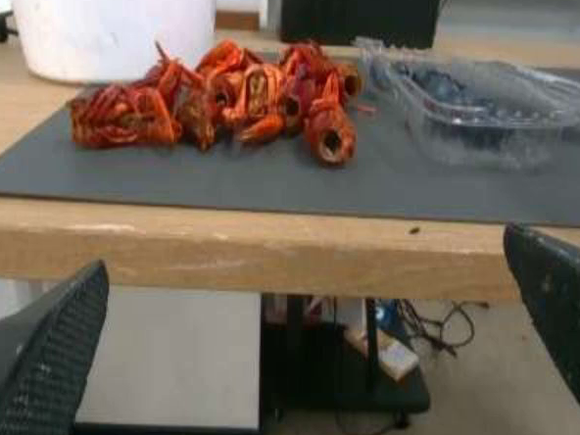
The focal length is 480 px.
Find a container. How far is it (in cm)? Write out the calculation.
Position in the image: (95, 5)
Opposite edges: (13, 9), (213, 16)
Size in pixels = sqrt((213 - 13)^2 + (16 - 9)^2) = 200 px
Actual size ≈ 18.5 cm
Distance from the camera = focal length * actual size / size in pixels = 480 * 18.5 / 200 = 44.4 cm
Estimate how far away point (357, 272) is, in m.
0.229
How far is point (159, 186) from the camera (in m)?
0.261
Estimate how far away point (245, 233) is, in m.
0.229
